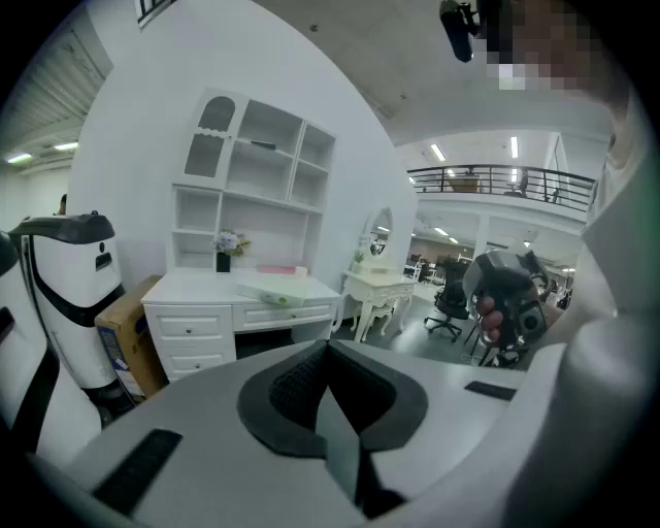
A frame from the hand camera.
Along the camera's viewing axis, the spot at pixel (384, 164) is 1.648 metres out.
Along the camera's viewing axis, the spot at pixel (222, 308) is 0.582 metres out.
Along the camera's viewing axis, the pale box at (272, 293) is 0.655 metres out.
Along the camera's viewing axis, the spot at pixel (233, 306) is 0.610 metres out.
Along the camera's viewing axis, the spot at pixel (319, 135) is 1.003 metres out.
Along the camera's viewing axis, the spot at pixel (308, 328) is 1.185 metres out.
